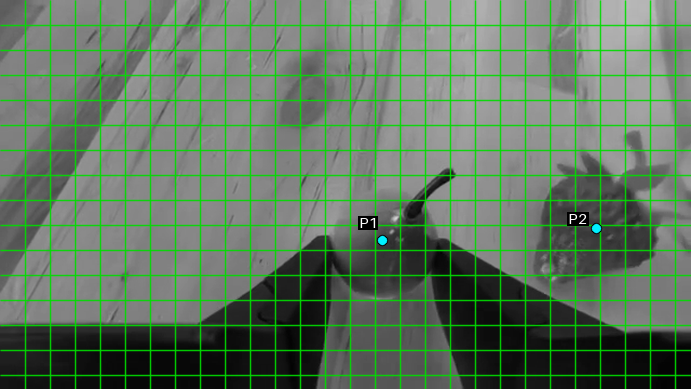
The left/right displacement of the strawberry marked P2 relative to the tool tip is 61mm right.
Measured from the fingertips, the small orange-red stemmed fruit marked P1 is 20mm away.
